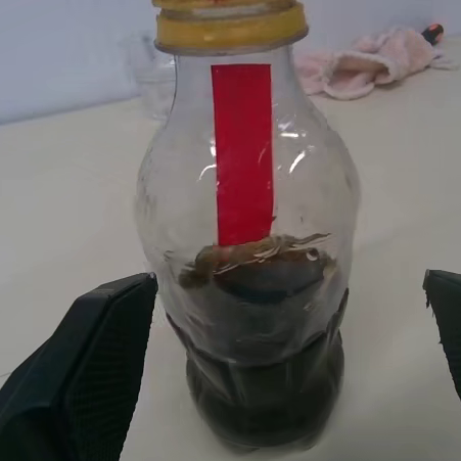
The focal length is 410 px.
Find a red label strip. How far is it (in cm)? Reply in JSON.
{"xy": [242, 86], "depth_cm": 7.4}
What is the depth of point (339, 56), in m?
0.43
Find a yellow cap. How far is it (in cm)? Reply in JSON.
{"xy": [192, 26], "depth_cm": 6.8}
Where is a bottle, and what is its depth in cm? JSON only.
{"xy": [248, 183], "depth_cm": 8.1}
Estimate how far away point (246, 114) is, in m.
0.08
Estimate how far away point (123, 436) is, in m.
0.08
